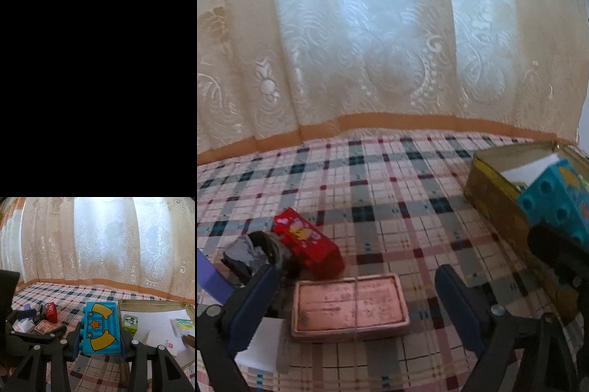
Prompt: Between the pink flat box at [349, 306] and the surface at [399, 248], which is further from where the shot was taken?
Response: surface at [399, 248]

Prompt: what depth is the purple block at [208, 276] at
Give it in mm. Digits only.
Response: 95

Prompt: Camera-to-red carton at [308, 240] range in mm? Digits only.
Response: 136

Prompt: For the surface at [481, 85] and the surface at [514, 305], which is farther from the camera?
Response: surface at [481, 85]

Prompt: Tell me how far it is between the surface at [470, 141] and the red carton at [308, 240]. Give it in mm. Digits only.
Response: 333

